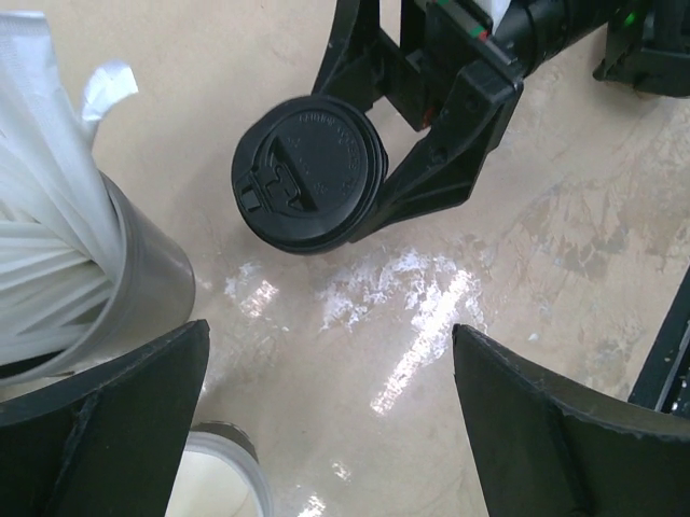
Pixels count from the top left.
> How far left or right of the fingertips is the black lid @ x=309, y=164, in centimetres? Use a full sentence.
To be in line with the black lid @ x=309, y=164, the fingertips should slide 1.4 cm left.
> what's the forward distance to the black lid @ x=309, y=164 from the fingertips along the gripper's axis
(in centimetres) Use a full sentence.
Along the gripper's pointing direction, the black lid @ x=309, y=164 lies ahead of the fingertips by 10.9 cm.
